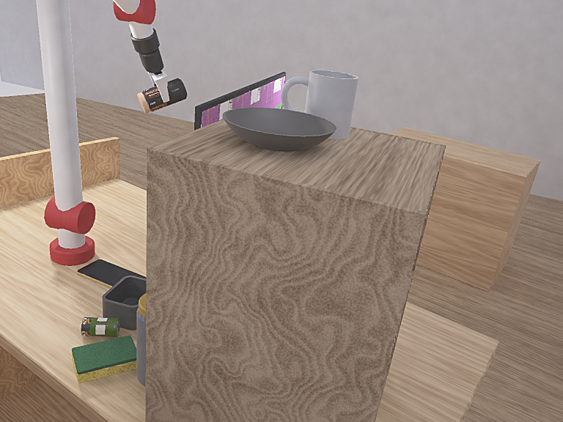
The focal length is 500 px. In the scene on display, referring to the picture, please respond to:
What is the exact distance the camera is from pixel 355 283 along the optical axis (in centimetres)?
51.5

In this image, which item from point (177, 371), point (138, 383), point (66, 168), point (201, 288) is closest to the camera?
point (201, 288)

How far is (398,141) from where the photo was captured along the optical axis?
717mm

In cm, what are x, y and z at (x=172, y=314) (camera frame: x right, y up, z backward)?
(-13.6, -13.0, -62.2)

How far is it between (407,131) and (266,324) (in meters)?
2.391

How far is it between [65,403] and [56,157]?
34.99 inches

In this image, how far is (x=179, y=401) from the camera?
0.672 metres

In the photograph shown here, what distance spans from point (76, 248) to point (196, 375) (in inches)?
23.38

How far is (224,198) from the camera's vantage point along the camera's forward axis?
538 millimetres

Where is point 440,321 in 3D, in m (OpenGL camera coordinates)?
(0.342, -0.238, -1.070)

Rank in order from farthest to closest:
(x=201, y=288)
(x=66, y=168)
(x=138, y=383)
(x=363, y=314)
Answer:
(x=66, y=168)
(x=138, y=383)
(x=201, y=288)
(x=363, y=314)

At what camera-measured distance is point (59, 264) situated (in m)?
1.104

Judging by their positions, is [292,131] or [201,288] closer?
[201,288]

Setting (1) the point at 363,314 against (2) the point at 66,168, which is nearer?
(1) the point at 363,314

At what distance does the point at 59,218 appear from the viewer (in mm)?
1070

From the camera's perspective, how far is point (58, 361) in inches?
32.73

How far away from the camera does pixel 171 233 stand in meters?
0.579

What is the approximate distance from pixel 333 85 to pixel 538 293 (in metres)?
2.288

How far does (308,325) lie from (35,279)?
73.2cm

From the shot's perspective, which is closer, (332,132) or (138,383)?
(332,132)

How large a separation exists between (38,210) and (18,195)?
0.247 feet

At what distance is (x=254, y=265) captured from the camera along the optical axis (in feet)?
1.815

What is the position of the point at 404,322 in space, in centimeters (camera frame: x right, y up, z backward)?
(26.0, -23.6, -105.0)
